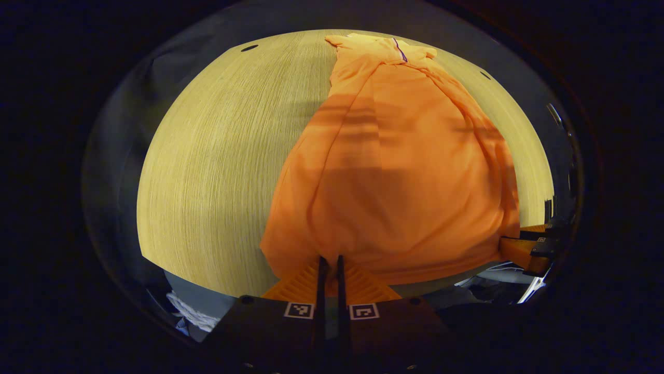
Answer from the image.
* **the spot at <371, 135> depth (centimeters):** 16.2
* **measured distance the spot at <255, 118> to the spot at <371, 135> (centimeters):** 15.2
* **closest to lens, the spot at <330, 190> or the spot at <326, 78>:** spot at <330, 190>
